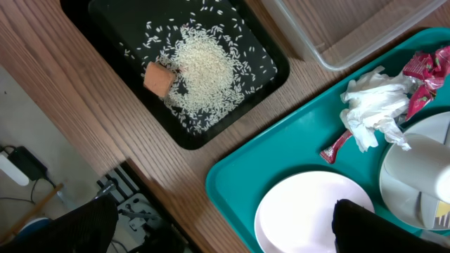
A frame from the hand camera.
If this photo were printed as a transparency, would the cup appear on the left or right when viewed face-up? Answer: Right
Scanning the photo from its left edge to its right, does the centre come before or after the cup? Answer: Before
